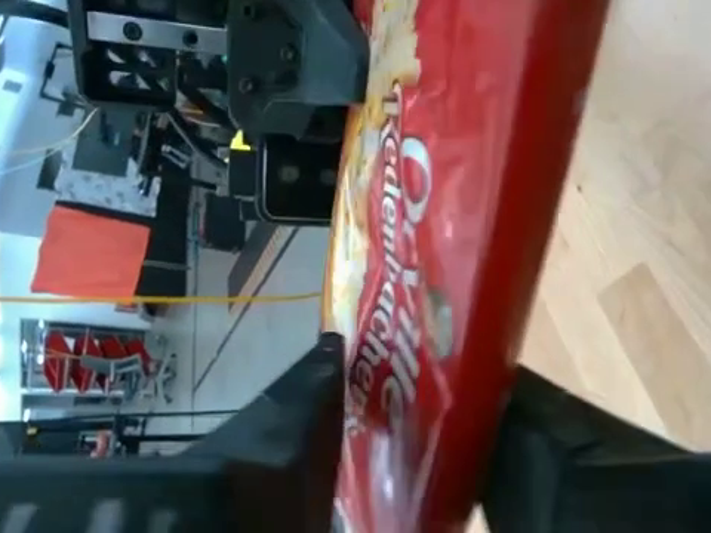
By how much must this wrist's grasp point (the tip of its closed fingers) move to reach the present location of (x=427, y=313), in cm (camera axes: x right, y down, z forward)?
(0.0, -1.3, -3.3)

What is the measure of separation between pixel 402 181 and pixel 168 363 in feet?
18.214

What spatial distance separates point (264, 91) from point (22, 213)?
5506 mm

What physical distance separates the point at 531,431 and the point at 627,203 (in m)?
0.379

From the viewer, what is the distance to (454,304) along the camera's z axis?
6.8 cm

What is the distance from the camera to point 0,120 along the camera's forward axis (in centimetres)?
449.6

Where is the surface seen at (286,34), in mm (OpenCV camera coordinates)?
(-24, -80, 165)

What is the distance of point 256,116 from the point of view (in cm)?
18.0

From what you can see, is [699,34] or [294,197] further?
[699,34]

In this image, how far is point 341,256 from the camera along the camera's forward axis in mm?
132

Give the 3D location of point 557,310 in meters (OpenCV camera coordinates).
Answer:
(0.182, 0.039, 0.427)

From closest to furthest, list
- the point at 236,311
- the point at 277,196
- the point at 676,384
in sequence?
the point at 277,196, the point at 676,384, the point at 236,311

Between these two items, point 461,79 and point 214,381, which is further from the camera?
point 214,381

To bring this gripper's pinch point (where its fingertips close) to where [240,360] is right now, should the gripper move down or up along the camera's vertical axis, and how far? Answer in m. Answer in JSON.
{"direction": "down", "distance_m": 0.757}

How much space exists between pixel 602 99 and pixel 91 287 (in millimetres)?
5466

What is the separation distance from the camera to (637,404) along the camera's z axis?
351 mm

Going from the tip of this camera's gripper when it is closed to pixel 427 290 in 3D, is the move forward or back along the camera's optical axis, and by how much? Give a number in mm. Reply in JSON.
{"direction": "back", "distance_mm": 33}

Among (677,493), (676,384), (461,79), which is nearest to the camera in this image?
(677,493)

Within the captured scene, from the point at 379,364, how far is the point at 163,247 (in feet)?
18.863

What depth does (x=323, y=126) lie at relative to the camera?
0.678 feet

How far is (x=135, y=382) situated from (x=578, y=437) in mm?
5450

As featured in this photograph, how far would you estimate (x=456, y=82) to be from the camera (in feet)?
0.222

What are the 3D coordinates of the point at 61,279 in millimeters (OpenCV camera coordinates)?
(-3005, 128, 4899)

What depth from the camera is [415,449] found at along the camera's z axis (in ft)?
0.264

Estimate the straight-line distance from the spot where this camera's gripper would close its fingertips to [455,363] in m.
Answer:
0.041

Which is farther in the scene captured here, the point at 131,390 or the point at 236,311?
the point at 131,390

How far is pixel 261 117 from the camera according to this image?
18.1 centimetres
